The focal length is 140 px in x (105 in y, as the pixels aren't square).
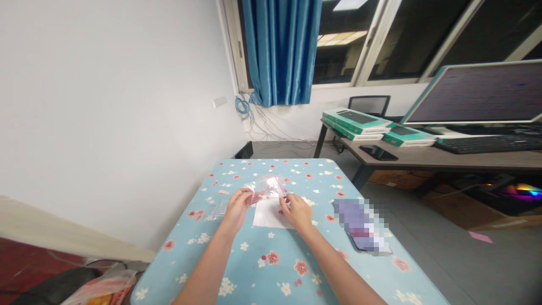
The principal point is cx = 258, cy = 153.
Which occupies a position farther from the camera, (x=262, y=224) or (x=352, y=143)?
(x=352, y=143)

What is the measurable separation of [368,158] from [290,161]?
32.2cm

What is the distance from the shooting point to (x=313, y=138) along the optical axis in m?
2.26

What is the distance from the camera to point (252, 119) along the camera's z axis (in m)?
2.06

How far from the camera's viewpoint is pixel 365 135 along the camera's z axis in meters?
0.71

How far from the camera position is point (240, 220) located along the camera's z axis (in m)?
0.32

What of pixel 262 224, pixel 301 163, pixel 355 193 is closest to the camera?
pixel 262 224

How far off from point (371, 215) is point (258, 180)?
1.248 feet

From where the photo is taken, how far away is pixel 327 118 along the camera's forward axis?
3.436 feet

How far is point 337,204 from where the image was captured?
43.0 centimetres

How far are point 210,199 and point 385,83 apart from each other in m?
2.70

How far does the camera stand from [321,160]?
67.2cm

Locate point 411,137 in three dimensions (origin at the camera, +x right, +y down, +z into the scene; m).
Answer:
(0.737, -0.102, 0.652)

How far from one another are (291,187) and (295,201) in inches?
5.85

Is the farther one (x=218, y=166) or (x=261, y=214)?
(x=218, y=166)

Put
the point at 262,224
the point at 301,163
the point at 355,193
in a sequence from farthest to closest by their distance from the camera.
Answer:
the point at 301,163 → the point at 355,193 → the point at 262,224

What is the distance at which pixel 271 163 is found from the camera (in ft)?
2.21

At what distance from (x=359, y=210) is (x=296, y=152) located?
1648 millimetres

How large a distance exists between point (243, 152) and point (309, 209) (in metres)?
1.19

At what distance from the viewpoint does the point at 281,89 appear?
5.469 feet

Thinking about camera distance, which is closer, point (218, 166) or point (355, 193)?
point (355, 193)

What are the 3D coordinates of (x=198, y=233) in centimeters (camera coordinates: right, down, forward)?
(-17.0, 30.1, 37.9)

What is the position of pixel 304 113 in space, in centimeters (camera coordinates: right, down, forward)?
(67.1, -77.6, 198.4)
